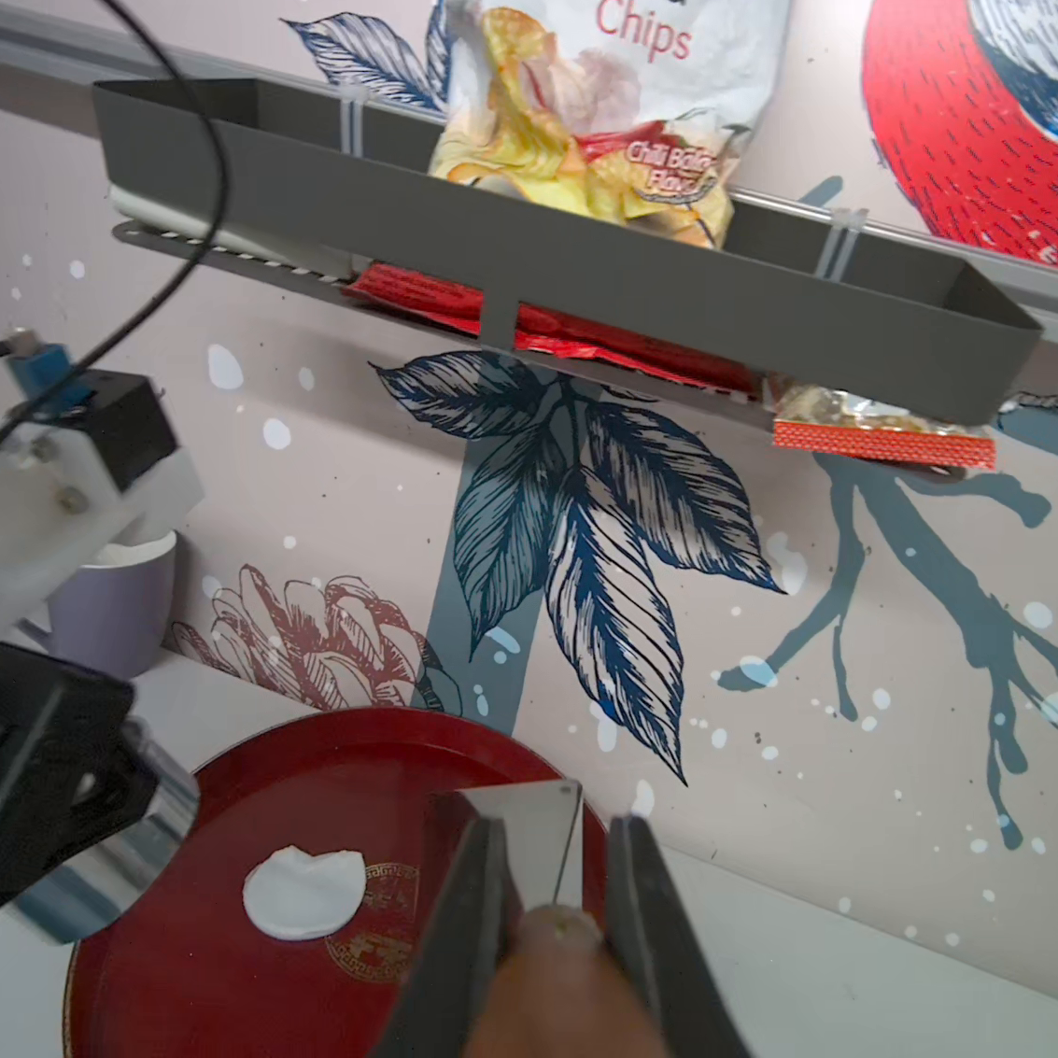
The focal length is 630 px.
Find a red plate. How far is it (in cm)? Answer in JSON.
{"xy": [185, 981], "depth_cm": 32.2}
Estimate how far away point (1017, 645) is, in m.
0.43
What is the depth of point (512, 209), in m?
0.24
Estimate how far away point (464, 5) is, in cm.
27.4
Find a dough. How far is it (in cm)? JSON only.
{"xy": [303, 892], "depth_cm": 37.1}
